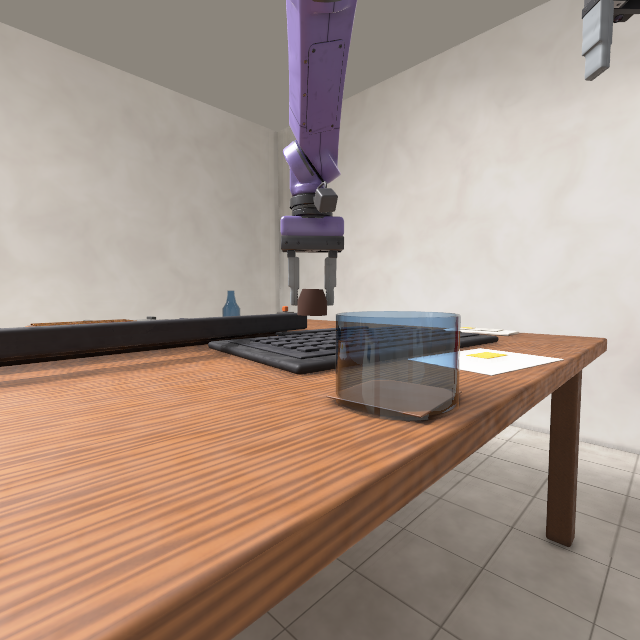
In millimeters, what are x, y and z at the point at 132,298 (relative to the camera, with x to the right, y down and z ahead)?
(-1564, -179, 3095)

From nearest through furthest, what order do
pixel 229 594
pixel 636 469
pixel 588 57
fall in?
pixel 229 594 < pixel 588 57 < pixel 636 469

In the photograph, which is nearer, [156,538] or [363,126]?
[156,538]

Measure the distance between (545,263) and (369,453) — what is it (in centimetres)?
247.8

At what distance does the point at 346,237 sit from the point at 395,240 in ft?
1.789

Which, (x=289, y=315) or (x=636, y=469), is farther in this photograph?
(x=636, y=469)

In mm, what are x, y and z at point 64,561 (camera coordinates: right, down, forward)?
(-155, 146, 225)

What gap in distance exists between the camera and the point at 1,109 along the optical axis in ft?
8.059

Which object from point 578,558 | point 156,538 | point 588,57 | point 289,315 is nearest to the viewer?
point 156,538

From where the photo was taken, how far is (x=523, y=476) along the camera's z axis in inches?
72.78

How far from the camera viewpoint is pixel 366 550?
1.321 meters

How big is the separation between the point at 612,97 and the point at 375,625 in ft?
9.154

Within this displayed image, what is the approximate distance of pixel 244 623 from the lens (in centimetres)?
22.8

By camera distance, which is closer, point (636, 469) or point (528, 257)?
point (636, 469)

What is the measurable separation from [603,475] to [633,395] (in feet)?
1.822

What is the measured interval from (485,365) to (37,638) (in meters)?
0.811

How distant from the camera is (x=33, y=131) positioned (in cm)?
258.1

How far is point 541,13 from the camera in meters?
2.310

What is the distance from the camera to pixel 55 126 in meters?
2.669

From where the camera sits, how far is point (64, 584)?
207 millimetres

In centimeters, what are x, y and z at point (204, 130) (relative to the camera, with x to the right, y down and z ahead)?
(-108.5, -178.0, 348.5)

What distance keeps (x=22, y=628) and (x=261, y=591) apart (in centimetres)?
12.3

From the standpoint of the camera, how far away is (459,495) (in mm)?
1677
